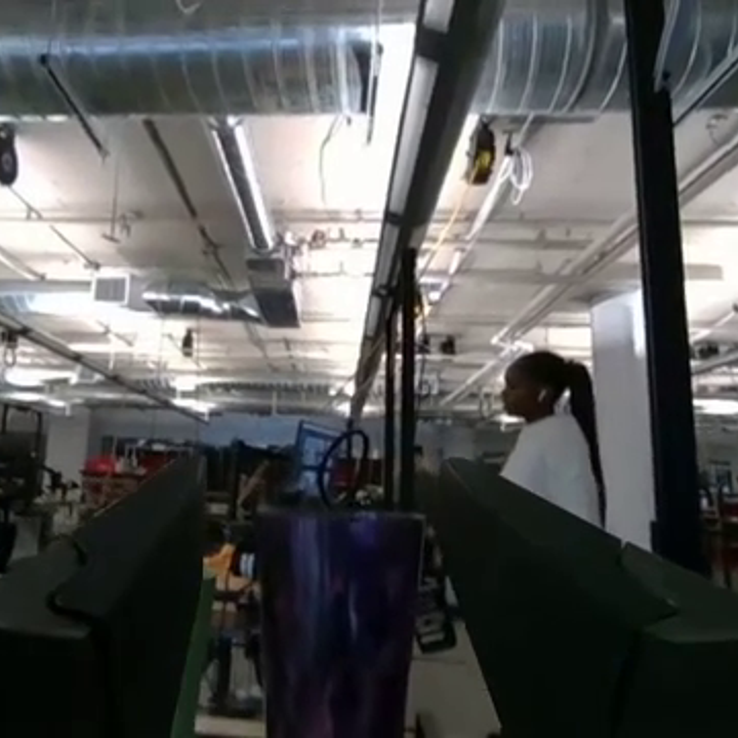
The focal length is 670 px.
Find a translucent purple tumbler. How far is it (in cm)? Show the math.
Pixel: (339, 556)
Edges: (263, 624), (413, 624)
Size in pixels = 413 − 263 = 150 px
Real size ≈ 7.7 cm
Depth = focal length × real size / size in pixels = 670 × 7.7 / 150 = 34.4 cm
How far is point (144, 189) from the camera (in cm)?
437.8
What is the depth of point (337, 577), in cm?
31.6
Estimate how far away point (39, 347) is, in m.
5.834
